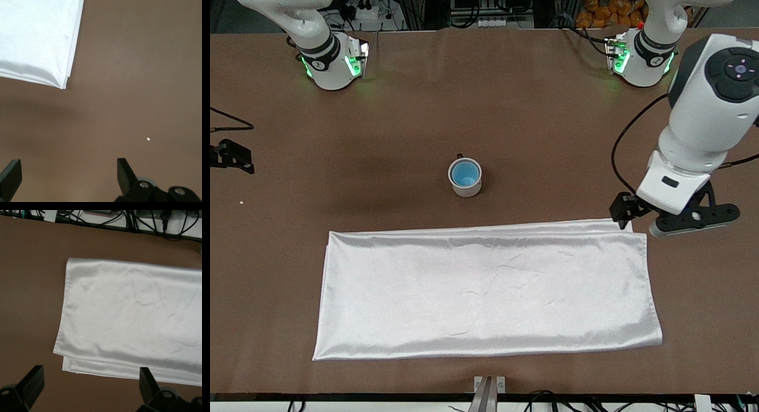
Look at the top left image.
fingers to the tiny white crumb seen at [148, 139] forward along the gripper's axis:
0.34 meters
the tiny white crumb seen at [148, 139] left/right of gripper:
right
